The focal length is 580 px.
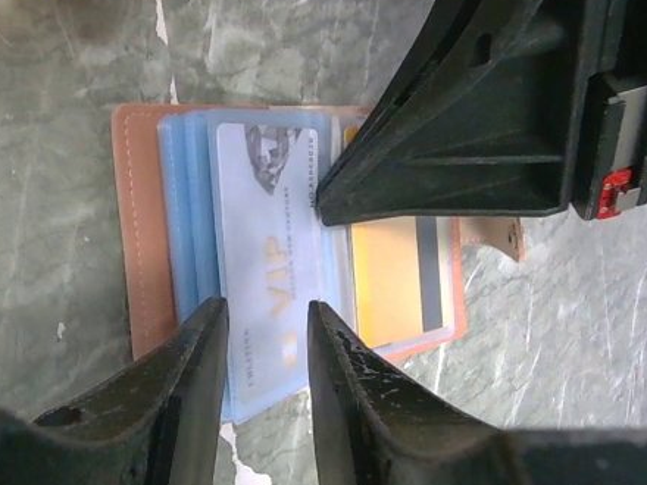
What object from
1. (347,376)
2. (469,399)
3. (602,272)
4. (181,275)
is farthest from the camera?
(602,272)

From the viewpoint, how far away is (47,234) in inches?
6.07

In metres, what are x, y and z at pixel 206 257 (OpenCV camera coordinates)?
(-0.036, 0.005, 0.173)

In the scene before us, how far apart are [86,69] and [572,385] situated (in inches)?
13.11

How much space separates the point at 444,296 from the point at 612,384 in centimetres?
22.0

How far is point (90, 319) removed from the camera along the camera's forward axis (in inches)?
6.45

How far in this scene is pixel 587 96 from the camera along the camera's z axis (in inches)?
6.39

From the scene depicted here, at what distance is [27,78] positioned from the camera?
148 mm

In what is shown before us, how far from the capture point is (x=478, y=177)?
19.7 centimetres

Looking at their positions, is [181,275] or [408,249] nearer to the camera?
[181,275]

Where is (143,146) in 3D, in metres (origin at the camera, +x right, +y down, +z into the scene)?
(-0.054, -0.029, 0.168)

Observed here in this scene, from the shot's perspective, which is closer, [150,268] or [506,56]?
[506,56]

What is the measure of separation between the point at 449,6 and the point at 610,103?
52 mm

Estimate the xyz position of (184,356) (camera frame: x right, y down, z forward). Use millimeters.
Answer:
(-25, 20, 101)

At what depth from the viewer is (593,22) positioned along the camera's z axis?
14.4 cm

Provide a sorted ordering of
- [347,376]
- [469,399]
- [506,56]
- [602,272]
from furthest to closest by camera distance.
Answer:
[602,272]
[469,399]
[506,56]
[347,376]

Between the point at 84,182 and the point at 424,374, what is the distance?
176 mm

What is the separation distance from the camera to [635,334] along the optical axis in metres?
0.427

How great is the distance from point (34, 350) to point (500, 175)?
15.5 centimetres

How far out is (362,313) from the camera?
0.224m

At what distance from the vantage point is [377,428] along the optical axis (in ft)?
0.244

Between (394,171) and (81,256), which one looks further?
(394,171)

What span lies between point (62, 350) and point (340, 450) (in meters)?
0.108
